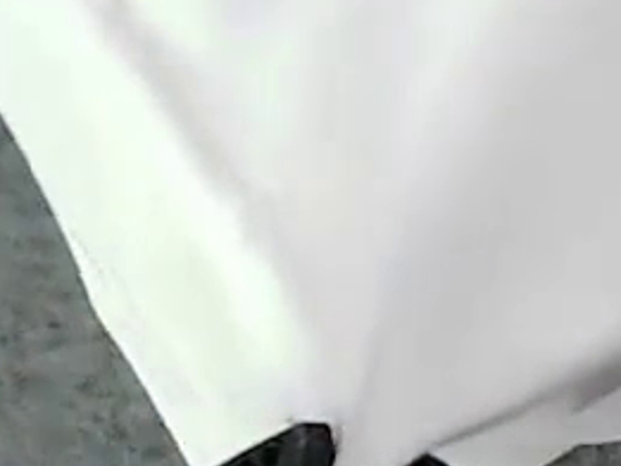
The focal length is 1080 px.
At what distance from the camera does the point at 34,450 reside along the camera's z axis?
0.16m

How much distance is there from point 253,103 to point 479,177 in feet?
0.10

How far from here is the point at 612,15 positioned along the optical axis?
13.4 centimetres

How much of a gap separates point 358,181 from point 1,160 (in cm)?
5.1

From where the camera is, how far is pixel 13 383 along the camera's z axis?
159mm

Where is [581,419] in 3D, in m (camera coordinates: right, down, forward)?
(0.037, 0.026, 0.145)

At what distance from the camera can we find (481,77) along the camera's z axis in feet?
0.45

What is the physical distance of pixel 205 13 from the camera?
14.4cm

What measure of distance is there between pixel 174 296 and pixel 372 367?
0.096ft

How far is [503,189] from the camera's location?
0.455 feet

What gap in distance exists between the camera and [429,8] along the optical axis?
138 mm

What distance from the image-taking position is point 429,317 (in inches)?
5.56

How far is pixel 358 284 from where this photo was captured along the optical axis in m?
0.14

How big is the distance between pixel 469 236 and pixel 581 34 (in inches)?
1.14

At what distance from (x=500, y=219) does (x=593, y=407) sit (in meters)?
0.03

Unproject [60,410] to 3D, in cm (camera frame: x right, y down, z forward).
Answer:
(-3.6, 2.6, 15.9)

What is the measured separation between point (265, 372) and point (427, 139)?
3.8 centimetres

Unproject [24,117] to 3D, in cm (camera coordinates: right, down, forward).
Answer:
(-3.9, -1.6, 15.2)
